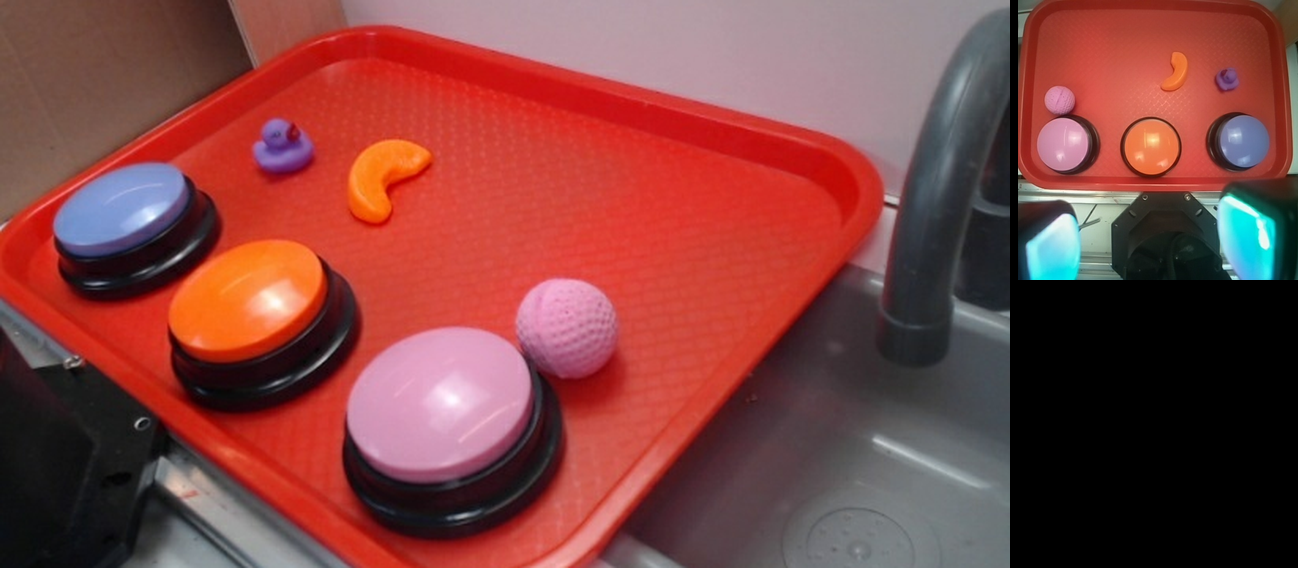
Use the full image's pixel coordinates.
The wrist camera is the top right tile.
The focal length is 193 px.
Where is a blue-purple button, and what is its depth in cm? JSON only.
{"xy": [1241, 142], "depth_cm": 25.6}
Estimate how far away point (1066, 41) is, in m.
0.291
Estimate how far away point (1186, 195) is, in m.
0.265
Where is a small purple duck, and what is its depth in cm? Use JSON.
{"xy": [1227, 79], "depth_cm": 27.2}
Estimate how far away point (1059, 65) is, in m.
0.289
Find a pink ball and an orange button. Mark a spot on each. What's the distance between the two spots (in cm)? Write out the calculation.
Pink ball: at (1060, 99), depth ≈ 24.9 cm
Orange button: at (1150, 146), depth ≈ 25.0 cm
Gap across the image ≈ 13.3 cm
Depth gap = 25.0 − 24.9 = 0.1 cm
Straight-line distance = √(gap across the image² + depth gap²) = √(13.3² + 0.1²) = 13.3 cm
